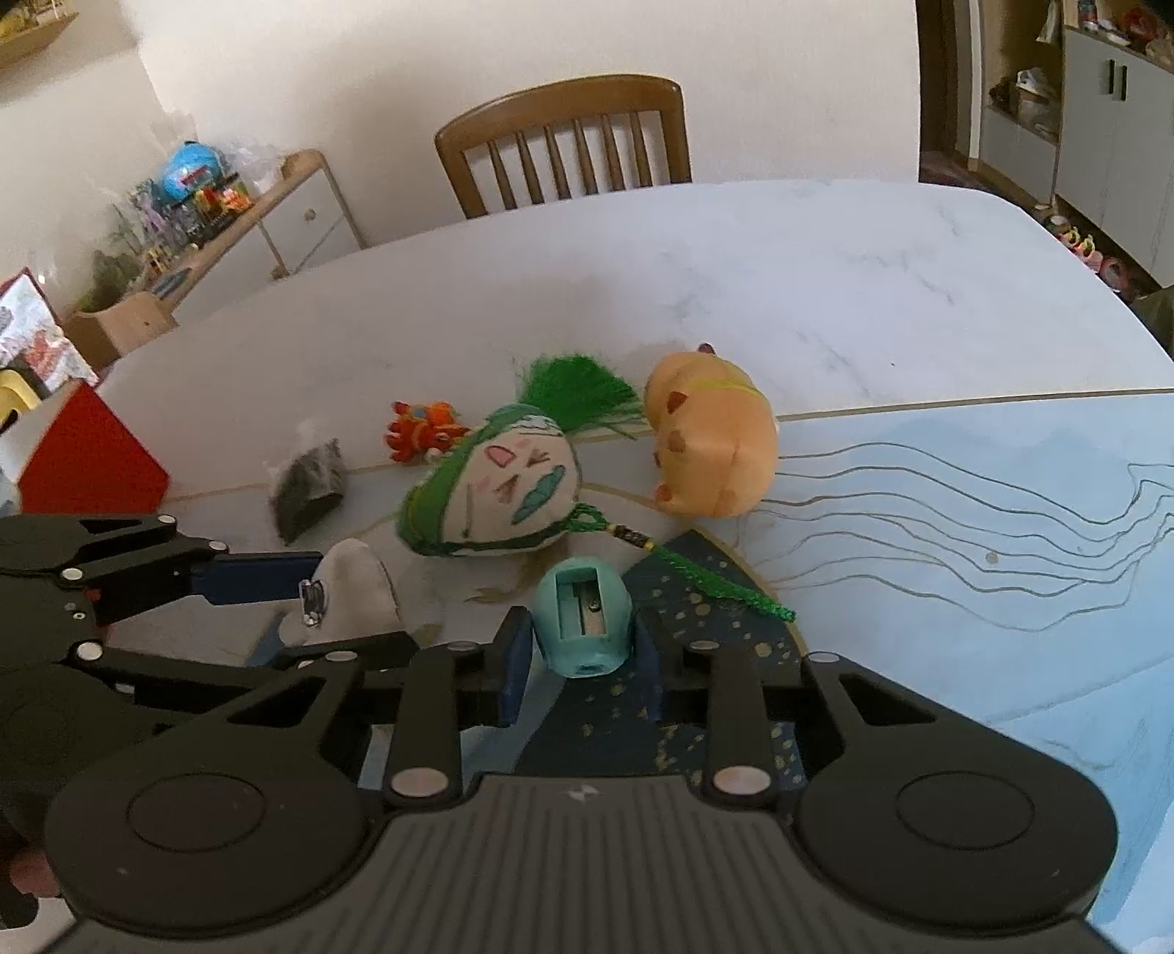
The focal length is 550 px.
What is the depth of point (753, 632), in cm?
17.6
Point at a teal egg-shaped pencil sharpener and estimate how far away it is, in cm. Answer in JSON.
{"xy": [580, 607], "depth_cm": 14.4}
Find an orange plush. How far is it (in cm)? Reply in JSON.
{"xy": [715, 425], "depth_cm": 17.5}
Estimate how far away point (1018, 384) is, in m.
0.21
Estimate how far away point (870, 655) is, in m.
0.16
